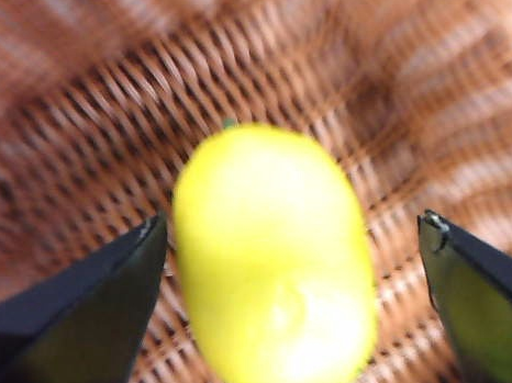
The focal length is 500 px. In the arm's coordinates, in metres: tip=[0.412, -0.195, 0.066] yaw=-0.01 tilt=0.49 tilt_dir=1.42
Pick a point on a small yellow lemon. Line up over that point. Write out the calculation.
Small yellow lemon: pixel (274, 260)
Where the gripper would land: (294, 228)
Offset right in the picture ≈ -0.006 m
Offset up in the picture ≈ -0.007 m
Picture right, in the arm's axes = (cos(yaw), sin(yaw)) = (cos(-0.01), sin(-0.01)) = (1.000, -0.010)
Picture up, in the arm's axes = (-sin(yaw), cos(yaw)) = (0.010, 1.000)
Move = offset right · picture right + offset up · picture up = -0.006 · (1.000, -0.010) + (-0.007) · (0.010, 1.000) = (-0.006, -0.007) m
Goal = tip + move = (0.412, -0.195) + (-0.006, -0.007) = (0.406, -0.202) m
Distance to move = √((-0.006)² + (-0.007)²) = 0.009 m
Lined up before the move (within 0.02 m)? 0.009 < 0.02, so yes
